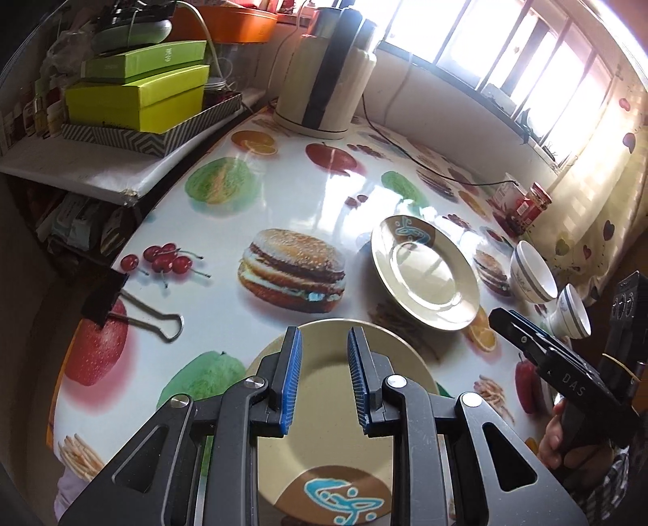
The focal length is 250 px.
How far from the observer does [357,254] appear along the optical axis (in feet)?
0.826

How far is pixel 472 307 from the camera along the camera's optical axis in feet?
0.778

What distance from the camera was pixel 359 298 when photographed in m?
0.222

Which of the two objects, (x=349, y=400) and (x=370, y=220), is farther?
(x=370, y=220)

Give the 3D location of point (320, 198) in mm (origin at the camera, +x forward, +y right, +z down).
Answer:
(284, -3, -85)

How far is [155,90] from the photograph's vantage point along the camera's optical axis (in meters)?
0.201

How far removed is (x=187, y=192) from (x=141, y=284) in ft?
0.377

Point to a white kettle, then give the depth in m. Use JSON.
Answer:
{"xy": [324, 73], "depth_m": 0.246}

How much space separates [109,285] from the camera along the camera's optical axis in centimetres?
15.0

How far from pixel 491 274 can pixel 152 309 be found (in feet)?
1.399

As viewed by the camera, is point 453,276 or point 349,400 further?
point 453,276

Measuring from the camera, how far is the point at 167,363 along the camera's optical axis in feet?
0.462

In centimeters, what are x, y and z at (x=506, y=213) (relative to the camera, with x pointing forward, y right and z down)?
(50.3, 47.8, -15.2)

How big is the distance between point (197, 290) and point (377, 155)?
0.385m

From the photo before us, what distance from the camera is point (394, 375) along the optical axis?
0.081m

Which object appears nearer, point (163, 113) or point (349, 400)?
point (349, 400)

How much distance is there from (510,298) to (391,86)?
1.780 feet

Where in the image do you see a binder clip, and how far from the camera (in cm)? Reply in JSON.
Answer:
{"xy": [121, 304], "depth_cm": 14.8}

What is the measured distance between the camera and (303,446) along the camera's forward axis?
0.440 feet
